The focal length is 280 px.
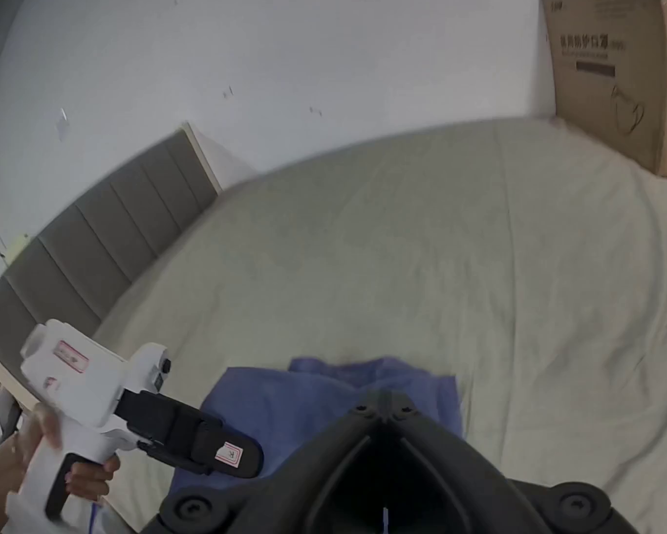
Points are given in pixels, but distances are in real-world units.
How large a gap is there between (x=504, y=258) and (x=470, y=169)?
0.31m

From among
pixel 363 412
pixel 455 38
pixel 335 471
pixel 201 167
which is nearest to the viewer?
pixel 335 471

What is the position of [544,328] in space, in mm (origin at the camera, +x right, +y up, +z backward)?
(200, -59, -210)

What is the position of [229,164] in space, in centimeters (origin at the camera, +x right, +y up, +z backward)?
(-50.0, 47.7, -121.1)

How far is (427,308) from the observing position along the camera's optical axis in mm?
289

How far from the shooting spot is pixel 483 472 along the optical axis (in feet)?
0.16

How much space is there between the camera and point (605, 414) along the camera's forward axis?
0.407 ft

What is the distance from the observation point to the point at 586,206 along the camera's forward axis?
30.4 centimetres

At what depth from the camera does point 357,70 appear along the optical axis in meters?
0.85

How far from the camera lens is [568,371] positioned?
16.9 centimetres

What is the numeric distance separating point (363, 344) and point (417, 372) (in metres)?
0.07

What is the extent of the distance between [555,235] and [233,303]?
1.635ft

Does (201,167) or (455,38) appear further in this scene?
(201,167)

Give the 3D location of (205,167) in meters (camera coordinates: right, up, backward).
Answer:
(-0.616, 0.460, -1.192)

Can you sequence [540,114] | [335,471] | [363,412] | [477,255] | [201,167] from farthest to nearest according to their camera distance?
[201,167], [540,114], [477,255], [363,412], [335,471]

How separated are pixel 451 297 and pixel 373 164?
536mm

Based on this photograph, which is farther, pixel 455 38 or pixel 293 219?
pixel 455 38

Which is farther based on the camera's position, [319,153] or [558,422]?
[319,153]

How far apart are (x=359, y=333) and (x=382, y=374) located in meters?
0.07

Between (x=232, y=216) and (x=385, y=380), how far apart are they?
0.74 meters

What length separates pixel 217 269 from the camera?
1.887 ft

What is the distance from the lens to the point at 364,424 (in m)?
0.08

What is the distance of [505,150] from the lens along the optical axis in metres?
0.55
